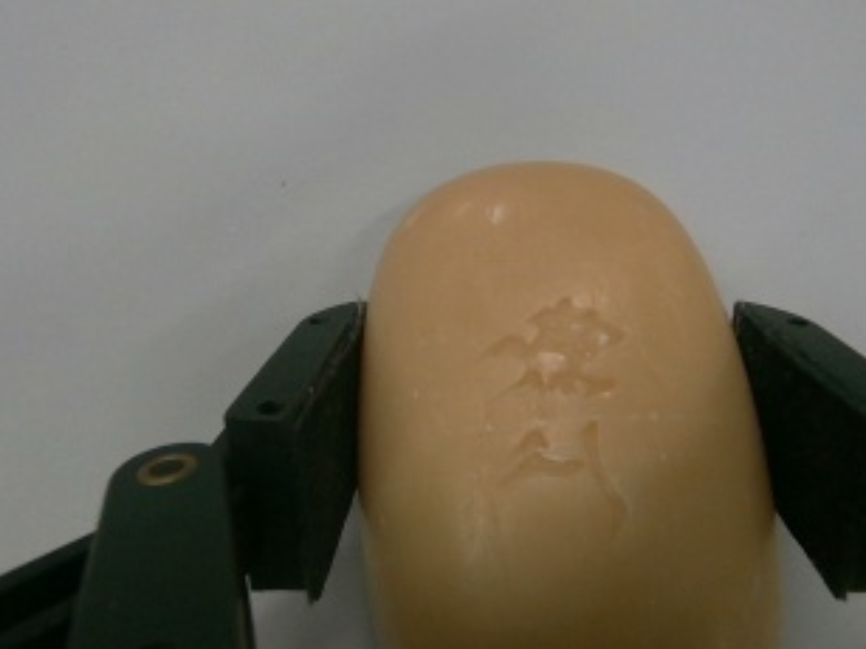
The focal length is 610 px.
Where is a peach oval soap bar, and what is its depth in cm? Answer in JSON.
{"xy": [565, 495], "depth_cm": 6.8}
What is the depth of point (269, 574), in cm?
7.0
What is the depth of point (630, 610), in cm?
6.6
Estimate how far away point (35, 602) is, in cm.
6.1
